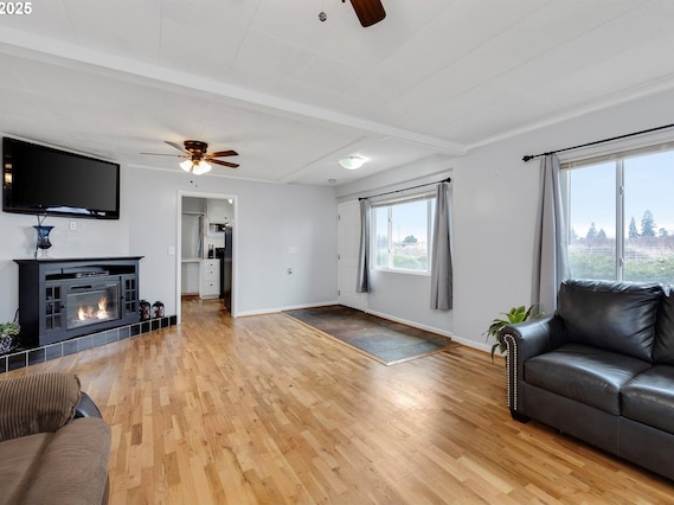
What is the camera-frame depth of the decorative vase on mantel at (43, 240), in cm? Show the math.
Edges: (42, 225), (44, 256)
Real span parallel to the image plane ≈ 35.8 cm
Span in pixels = sqrt((44 - 42)^2 + (256 - 225)^2) = 31 px
Focal length ≈ 330 px
Depth = focal length * real span / span in pixels = 330 * 35.8 / 31 = 381.1 cm
